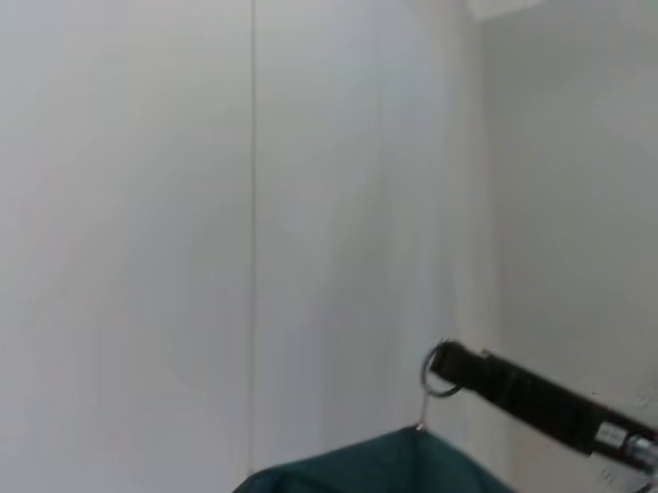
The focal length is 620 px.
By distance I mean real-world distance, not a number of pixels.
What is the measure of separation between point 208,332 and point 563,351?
112.3 cm

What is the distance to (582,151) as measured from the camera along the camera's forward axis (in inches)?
60.84

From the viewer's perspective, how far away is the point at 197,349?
2.017 ft

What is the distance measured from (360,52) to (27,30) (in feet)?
2.030

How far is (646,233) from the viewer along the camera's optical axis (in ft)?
4.754

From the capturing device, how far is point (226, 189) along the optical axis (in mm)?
681

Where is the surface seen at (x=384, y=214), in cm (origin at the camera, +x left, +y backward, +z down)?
(-10.1, -102.5, -5.8)

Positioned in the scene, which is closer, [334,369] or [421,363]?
[334,369]

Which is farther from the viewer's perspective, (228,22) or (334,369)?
(334,369)

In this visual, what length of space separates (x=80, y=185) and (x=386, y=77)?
27.57 inches

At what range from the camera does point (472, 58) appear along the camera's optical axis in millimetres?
1601

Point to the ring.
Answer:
(441, 373)

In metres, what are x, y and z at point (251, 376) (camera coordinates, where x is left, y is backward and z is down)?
(0.077, -0.683, 0.139)

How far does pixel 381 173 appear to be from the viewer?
3.399 feet

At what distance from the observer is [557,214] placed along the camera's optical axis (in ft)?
5.098

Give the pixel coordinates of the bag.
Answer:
[380, 467]

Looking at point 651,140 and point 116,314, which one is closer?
point 116,314

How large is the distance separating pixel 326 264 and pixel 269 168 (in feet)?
0.537

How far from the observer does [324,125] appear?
884mm
